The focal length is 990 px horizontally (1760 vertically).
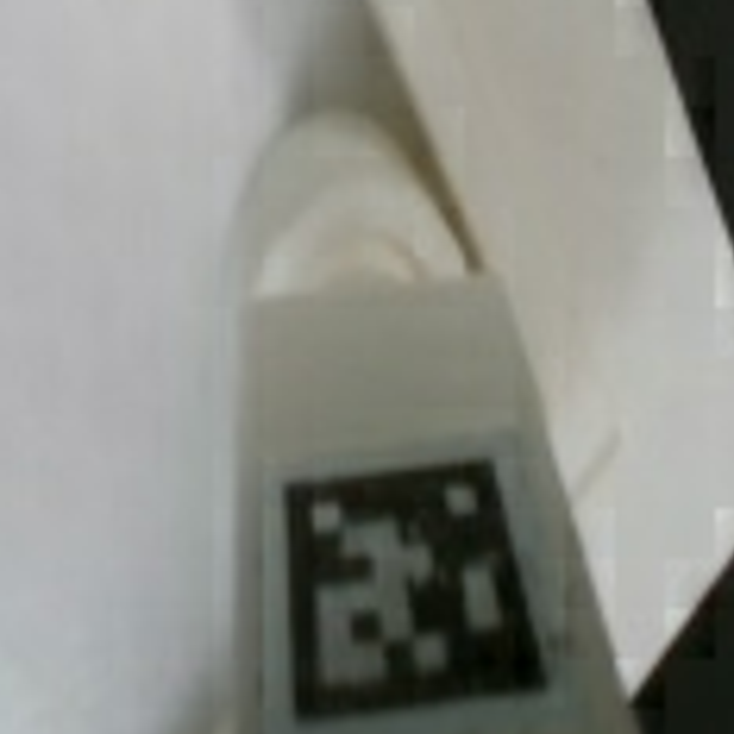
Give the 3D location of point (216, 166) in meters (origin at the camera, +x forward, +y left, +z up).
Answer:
(0.147, 0.022, 0.017)

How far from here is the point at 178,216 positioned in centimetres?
14.7

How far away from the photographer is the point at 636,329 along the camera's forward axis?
13.4 cm

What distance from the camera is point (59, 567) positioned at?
0.504 feet

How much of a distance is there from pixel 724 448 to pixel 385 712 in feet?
0.273

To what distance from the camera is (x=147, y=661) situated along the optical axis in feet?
0.520

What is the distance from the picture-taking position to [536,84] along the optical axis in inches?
4.94

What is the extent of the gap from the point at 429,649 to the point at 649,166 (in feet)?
0.223

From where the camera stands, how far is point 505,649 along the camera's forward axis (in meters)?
0.076

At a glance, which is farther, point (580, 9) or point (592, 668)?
point (580, 9)

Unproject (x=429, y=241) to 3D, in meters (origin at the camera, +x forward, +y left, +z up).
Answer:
(0.129, -0.008, 0.009)

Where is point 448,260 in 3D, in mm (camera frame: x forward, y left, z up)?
(130, -11, 8)

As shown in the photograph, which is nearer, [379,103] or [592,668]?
[592,668]

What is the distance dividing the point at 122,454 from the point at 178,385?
0.011m

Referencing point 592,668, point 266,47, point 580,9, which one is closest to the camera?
point 592,668

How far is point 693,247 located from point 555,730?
0.072 m

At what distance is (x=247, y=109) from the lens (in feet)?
0.479

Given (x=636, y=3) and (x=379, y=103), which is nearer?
(x=636, y=3)

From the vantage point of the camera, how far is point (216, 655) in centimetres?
16.0

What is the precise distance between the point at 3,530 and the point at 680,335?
0.101 m

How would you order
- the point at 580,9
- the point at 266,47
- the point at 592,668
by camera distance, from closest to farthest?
the point at 592,668 → the point at 580,9 → the point at 266,47

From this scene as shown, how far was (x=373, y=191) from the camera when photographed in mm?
126
